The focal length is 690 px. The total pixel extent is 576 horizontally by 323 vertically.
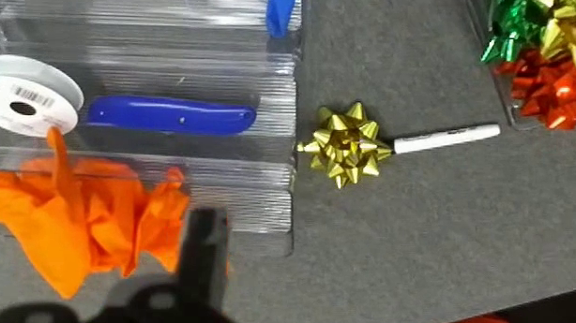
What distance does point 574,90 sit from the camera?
17.74 inches

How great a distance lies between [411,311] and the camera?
75.0cm

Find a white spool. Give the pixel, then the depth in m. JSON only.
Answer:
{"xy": [11, 104], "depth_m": 0.518}

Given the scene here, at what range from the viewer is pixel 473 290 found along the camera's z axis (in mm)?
714

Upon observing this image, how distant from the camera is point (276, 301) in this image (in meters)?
0.77

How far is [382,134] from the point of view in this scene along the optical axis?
23.27 inches

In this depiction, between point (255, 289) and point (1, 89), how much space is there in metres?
0.36

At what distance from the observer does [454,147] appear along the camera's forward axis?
0.59 metres

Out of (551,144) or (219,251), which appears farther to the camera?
(551,144)

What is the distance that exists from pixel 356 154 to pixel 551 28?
0.20 m

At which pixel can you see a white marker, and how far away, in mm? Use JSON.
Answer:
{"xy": [445, 139], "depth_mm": 580}

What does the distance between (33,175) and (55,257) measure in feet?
0.21

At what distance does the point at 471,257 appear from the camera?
68.3cm

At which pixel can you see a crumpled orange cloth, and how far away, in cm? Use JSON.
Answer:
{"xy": [92, 226], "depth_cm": 50.4}

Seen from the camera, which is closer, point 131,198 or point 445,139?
point 131,198

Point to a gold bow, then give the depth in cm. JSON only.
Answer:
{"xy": [346, 145], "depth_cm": 57.5}

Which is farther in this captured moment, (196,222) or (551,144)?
(551,144)

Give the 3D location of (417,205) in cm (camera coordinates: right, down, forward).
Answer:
(12.2, 4.1, 64.4)

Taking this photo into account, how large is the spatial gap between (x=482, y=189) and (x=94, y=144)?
0.34 meters

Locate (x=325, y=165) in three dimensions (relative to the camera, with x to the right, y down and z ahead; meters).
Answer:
(0.032, 0.003, 0.600)

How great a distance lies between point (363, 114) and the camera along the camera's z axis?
0.57 metres
